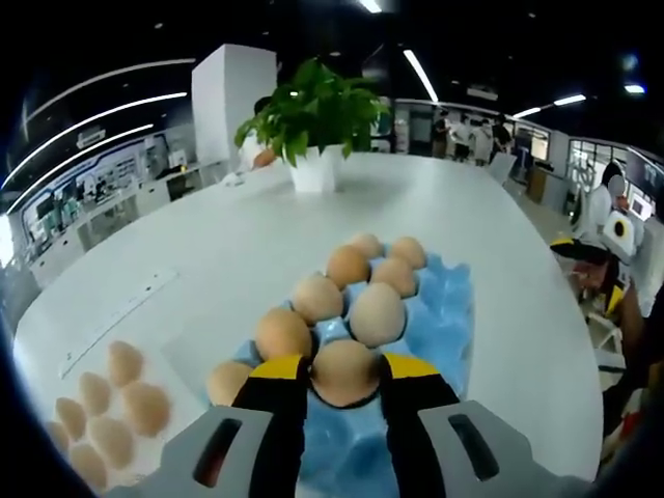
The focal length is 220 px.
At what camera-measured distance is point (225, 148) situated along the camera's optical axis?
8.126ft

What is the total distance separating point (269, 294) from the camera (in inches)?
9.38

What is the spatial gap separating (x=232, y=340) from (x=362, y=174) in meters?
0.73

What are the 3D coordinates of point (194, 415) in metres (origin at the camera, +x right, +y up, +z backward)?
(-0.114, -0.127, -0.109)

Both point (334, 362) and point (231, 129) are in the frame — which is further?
point (231, 129)

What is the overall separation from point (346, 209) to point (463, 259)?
265 millimetres

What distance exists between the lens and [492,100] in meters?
3.74

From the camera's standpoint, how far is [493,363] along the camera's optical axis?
5.60 inches

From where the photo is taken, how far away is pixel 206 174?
8.996 ft

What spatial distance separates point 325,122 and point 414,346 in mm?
474

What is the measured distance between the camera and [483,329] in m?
0.18

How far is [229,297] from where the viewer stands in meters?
0.23

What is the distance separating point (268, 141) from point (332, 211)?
23.8 centimetres

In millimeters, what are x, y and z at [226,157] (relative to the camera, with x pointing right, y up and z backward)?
(-1547, 1330, -2537)

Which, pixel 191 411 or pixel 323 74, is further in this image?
pixel 323 74

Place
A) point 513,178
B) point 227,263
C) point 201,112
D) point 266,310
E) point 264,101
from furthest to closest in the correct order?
1. point 513,178
2. point 201,112
3. point 264,101
4. point 227,263
5. point 266,310

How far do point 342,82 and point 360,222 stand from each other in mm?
357

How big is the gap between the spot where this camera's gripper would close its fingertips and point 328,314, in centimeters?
3.4

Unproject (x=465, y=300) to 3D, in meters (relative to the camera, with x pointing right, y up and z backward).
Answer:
(0.114, -0.042, -0.173)

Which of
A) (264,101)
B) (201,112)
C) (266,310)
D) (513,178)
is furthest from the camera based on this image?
(513,178)

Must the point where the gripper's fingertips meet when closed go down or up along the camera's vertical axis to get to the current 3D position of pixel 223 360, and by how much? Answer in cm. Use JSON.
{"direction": "down", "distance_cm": 4.4}

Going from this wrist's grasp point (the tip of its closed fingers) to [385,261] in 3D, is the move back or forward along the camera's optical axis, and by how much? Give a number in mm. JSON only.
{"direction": "forward", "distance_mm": 64}

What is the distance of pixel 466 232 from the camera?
0.36 metres

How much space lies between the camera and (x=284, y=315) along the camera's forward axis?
0.14 meters

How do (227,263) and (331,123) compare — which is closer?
(227,263)

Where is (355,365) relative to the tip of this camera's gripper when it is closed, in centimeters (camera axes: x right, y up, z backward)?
(1.1, -1.0, 1.6)

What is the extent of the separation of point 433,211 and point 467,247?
0.16 meters
